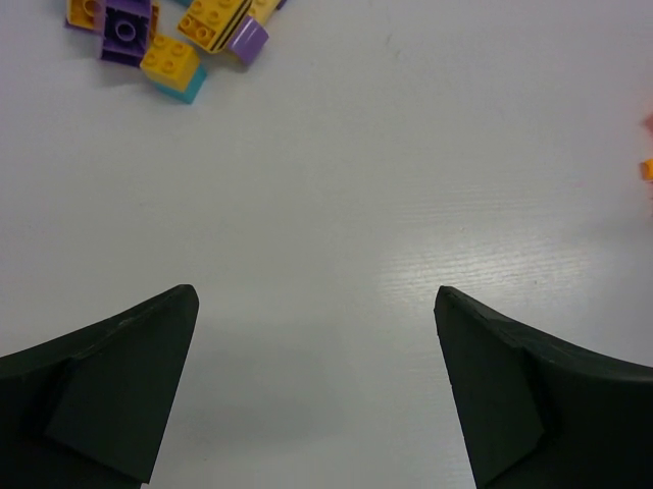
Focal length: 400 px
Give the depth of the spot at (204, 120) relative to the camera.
~13.3 inches
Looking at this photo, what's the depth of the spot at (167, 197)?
~12.9 inches
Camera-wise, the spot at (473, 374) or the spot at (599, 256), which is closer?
the spot at (473, 374)
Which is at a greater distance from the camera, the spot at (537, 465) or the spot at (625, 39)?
the spot at (625, 39)
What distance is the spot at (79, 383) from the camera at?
~3.2 inches
